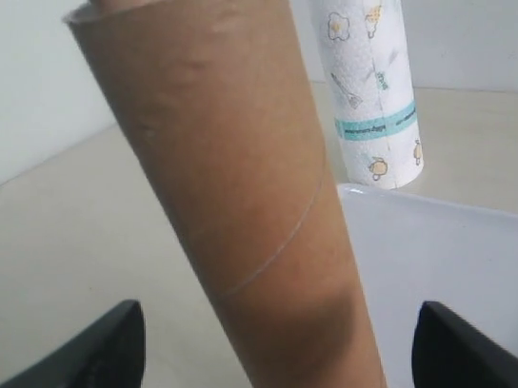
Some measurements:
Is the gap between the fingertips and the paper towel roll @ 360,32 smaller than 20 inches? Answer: yes
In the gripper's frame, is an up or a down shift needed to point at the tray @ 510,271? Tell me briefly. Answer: It's down.
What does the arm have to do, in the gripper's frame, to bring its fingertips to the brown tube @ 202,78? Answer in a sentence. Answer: Seen from the gripper's frame, the fingertips reach the brown tube @ 202,78 by moving 0.6 inches to the left, 2.5 inches up and 0.0 inches forward.
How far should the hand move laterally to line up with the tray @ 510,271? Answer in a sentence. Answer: The off-center distance of the tray @ 510,271 from the gripper centerline is 6.7 inches to the right.
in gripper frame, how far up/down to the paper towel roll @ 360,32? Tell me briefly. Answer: It's 2.9 inches up in the gripper's frame.
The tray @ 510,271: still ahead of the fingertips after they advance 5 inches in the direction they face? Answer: yes
